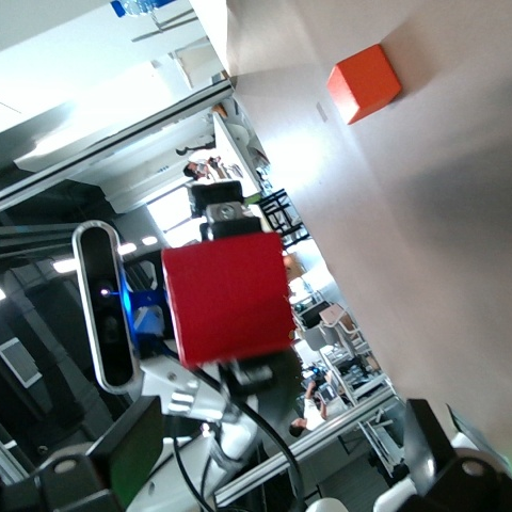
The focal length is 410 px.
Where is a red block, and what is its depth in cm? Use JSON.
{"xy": [363, 84], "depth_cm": 38.2}
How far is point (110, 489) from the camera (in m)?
0.11
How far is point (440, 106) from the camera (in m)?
0.35
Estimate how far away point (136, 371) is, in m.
0.29
